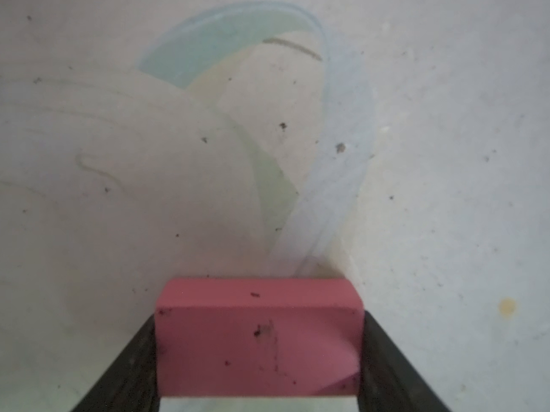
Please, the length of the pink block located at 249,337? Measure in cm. 6.0 centimetres.
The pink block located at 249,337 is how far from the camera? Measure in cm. 8.3 centimetres.
